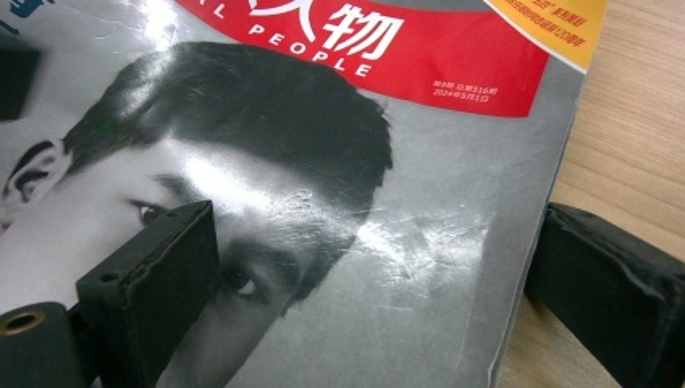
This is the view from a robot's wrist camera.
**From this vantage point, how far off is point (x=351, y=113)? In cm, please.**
About 10.8 cm

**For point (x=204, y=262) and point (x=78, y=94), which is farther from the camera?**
Point (x=78, y=94)

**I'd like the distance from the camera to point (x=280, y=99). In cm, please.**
About 11.4 cm

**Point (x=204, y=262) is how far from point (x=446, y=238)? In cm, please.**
About 5.8 cm

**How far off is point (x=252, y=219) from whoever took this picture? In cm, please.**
About 9.2 cm

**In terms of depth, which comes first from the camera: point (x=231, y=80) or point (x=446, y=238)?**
Point (x=446, y=238)

